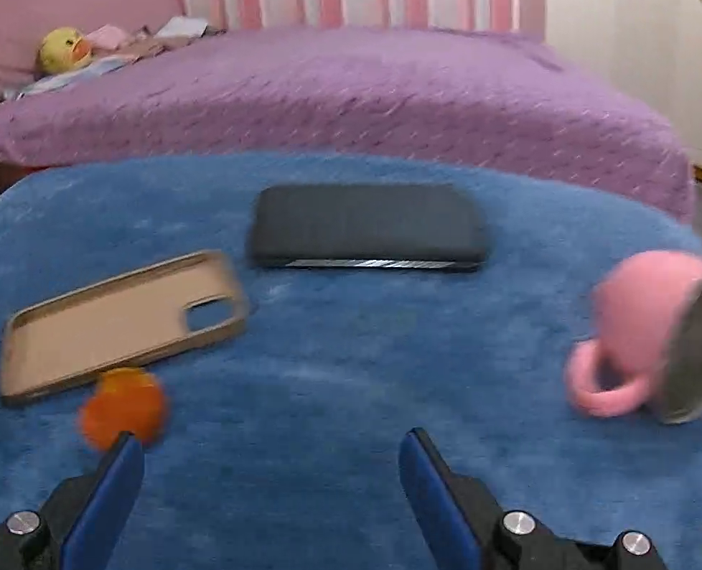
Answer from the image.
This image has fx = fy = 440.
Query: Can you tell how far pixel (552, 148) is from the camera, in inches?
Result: 31.4 in
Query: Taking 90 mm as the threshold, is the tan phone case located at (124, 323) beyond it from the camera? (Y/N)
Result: Y
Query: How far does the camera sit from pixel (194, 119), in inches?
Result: 34.7 in
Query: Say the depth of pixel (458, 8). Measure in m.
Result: 2.227 m
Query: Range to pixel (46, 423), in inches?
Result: 6.7 in
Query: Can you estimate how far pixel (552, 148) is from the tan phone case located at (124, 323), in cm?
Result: 84.1 cm
